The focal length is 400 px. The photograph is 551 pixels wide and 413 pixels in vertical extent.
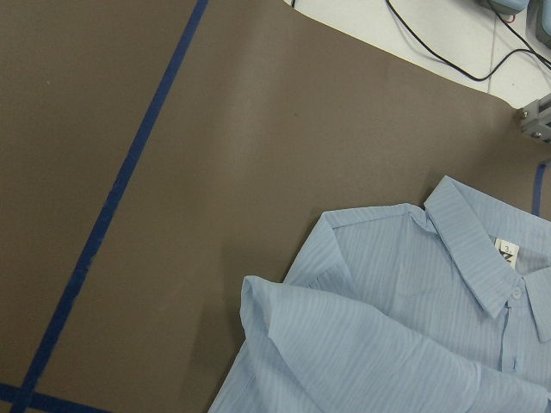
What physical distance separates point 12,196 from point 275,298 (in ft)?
0.684

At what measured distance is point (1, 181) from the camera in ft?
0.972

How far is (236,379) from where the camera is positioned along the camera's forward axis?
0.300m

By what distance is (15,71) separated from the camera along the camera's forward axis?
12.65 inches

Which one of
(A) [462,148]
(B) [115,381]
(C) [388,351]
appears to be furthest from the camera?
(A) [462,148]

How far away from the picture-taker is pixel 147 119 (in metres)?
0.340

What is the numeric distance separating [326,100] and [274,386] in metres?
0.262

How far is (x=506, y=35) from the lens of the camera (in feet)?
2.112

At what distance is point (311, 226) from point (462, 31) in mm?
474

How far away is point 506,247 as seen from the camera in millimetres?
399

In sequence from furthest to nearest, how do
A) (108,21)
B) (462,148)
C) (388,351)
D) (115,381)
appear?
1. (462,148)
2. (108,21)
3. (388,351)
4. (115,381)

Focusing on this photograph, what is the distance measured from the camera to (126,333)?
0.953ft

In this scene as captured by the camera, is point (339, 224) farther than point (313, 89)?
No

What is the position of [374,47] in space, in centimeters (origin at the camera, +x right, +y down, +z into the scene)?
(10.5, -17.2, 42.7)

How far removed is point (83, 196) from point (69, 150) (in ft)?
0.132

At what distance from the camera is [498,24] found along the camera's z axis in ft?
2.117

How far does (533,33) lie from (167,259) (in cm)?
70.6

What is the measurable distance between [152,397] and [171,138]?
203 millimetres

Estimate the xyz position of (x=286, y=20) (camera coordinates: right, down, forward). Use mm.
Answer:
(10, -192, 406)

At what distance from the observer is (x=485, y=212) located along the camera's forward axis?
1.321 ft

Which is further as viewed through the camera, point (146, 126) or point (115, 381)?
point (146, 126)

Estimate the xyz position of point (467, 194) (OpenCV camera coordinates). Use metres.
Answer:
(0.192, -0.014, 0.401)

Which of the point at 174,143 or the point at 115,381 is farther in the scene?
the point at 174,143
